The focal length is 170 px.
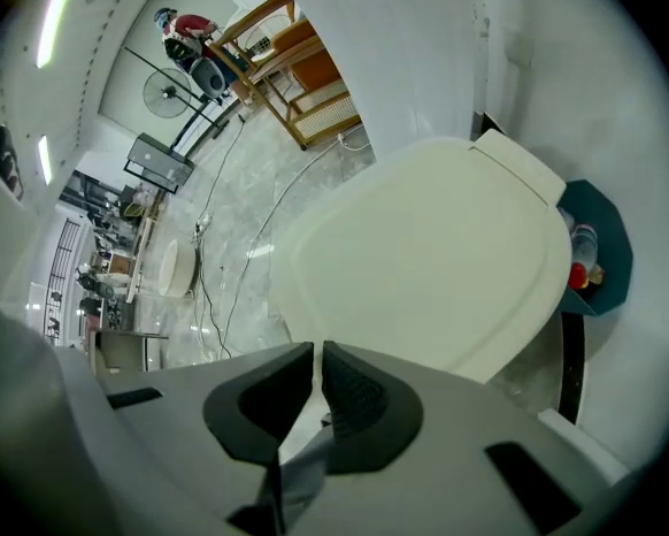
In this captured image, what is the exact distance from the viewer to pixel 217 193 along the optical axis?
1273mm

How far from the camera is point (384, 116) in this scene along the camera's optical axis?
0.33m

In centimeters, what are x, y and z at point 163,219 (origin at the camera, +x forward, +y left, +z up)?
(237.3, 326.3, 90.3)

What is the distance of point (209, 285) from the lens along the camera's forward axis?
99.8 cm

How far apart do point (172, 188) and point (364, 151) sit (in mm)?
3605

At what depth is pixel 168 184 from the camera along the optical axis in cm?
214.4

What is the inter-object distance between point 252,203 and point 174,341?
1.43 meters

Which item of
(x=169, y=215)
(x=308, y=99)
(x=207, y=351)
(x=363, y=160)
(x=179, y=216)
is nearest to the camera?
(x=363, y=160)

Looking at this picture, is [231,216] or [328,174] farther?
[231,216]

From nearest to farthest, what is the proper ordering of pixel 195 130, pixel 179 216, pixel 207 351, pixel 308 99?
pixel 308 99
pixel 207 351
pixel 179 216
pixel 195 130

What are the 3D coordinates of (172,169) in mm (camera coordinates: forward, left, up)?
(1926, 2660, 1610)

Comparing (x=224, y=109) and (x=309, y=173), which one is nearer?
(x=309, y=173)

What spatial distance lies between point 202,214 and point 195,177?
1.24m

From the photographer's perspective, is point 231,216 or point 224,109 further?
point 224,109

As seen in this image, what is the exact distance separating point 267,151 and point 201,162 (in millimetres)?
1973

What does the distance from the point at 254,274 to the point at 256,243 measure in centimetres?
16.9

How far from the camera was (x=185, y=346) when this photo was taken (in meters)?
1.03

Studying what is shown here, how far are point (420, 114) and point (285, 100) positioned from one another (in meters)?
0.93

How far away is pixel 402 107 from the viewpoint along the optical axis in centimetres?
27.6

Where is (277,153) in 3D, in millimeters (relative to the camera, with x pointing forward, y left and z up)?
(983, 372, 763)

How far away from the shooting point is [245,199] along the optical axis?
1.01 meters

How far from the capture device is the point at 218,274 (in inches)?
38.21

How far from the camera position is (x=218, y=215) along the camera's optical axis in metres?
1.15
